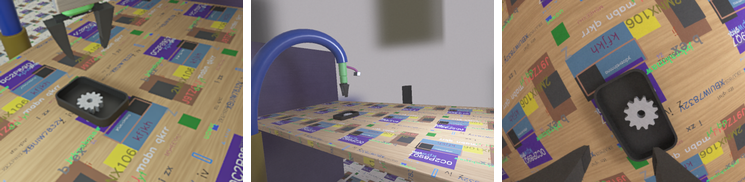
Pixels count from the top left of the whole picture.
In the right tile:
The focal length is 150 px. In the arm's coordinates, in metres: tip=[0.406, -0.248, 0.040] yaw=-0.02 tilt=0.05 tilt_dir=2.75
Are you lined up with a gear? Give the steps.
Gear: at (639, 118)
Going straight down, the gripper lands at: (629, 117)
Error right in the picture ≈ 0.015 m
Error up in the picture ≈ -0.002 m
Picture right, in the arm's axes = (cos(yaw), sin(yaw)) = (cos(-0.02), sin(-0.02)) = (1.000, -0.020)
Picture up, in the arm's axes = (-sin(yaw), cos(yaw)) = (0.020, 1.000)
Move = error right × picture right + error up × picture up = 0.015 × (1.000, -0.020) + (-0.002) × (0.020, 1.000) = (0.015, -0.002) m
Goal = tip + move = (0.406, -0.248) + (0.015, -0.002) = (0.421, -0.250) m
Distance to move = √(0.015² + (-0.002)²) = 0.015 m
Lined up (within 0.02 m)? 0.015 < 0.02, so yes
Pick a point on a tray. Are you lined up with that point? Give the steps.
Tray: at (615, 115)
Going straight down, the gripper lands at: (629, 117)
Error right in the picture ≈ -0.027 m
Error up in the picture ≈ -0.003 m
Picture right, in the arm's axes = (cos(yaw), sin(yaw)) = (cos(-0.02), sin(-0.02)) = (1.000, -0.020)
Picture up, in the arm's axes = (-sin(yaw), cos(yaw)) = (0.020, 1.000)
Move = error right × picture right + error up × picture up = -0.027 × (1.000, -0.020) + (-0.003) × (0.020, 1.000) = (-0.027, -0.002) m
Goal = tip + move = (0.406, -0.248) + (-0.027, -0.002) = (0.379, -0.250) m
Distance to move = √((-0.027)² + (-0.002)²) = 0.027 m
Lined up (within 0.02 m)? 0.027 ≥ 0.02, so no
